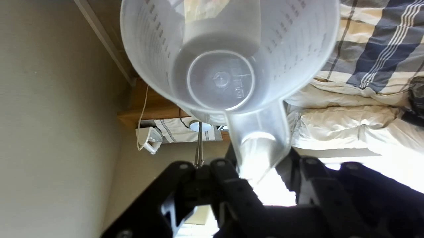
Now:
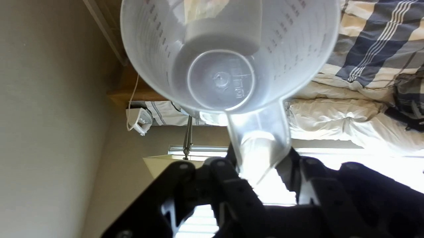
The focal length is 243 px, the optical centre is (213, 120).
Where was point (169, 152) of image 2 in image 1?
hidden
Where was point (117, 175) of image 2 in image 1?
[129, 195]
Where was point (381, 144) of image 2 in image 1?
[401, 151]
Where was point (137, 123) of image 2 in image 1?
[147, 142]
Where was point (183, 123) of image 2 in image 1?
[193, 139]
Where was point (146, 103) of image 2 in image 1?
[155, 121]
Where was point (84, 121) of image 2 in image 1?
[96, 142]
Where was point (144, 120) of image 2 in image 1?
[154, 139]
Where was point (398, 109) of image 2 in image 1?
[415, 113]
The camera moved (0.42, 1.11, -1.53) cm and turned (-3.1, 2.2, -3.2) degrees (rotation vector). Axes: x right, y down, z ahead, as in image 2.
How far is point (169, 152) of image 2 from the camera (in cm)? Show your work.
Same point in image 1: hidden, so can't triangulate
Depth ≈ 173.8 cm
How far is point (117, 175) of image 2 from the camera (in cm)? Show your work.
Same point in image 1: (129, 195)
Lens distortion: small
Corrected for the turn = (129, 195) rotated by (3.1, -2.2, 3.2) degrees = (116, 177)
Shift in y = 177 - 175 = 2 px, too small to triangulate
Depth ≈ 167.2 cm
